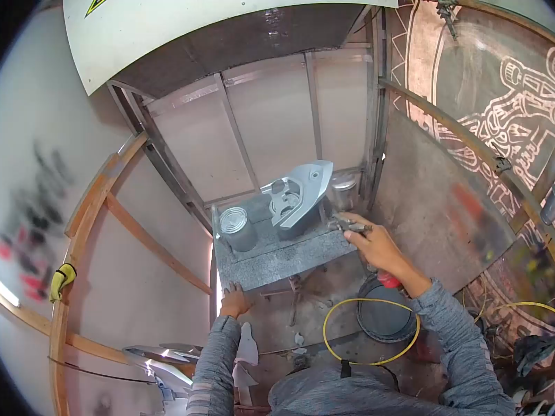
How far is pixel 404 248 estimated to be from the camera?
1.271 metres

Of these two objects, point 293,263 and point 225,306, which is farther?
point 293,263

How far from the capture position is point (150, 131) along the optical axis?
42.98 inches

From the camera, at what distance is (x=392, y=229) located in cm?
137.8

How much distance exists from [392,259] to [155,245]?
1121 mm

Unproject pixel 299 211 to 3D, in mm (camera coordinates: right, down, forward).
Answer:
(64, 11, 632)

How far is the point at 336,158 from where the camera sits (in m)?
1.457

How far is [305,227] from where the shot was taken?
2.569ft

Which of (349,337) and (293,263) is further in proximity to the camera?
(349,337)

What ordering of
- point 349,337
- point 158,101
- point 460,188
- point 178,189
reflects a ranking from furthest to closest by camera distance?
point 178,189
point 349,337
point 158,101
point 460,188

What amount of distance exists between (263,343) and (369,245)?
1223mm

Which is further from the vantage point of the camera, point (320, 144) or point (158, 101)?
point (320, 144)

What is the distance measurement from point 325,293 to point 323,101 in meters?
1.268

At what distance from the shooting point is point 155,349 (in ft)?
2.171

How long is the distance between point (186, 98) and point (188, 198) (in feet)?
2.380

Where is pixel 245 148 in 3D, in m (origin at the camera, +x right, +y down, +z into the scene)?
(-0.207, -0.379, 1.315)

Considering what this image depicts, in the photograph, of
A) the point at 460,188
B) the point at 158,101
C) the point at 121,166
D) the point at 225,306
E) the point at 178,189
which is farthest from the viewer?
the point at 178,189

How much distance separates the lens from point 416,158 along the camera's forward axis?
3.155ft

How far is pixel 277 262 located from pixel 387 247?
0.447m

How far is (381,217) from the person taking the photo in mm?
1485

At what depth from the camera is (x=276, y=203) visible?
70.6cm

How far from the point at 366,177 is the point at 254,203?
3.642ft

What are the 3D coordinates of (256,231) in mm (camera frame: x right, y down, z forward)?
(-81, 92, 820)
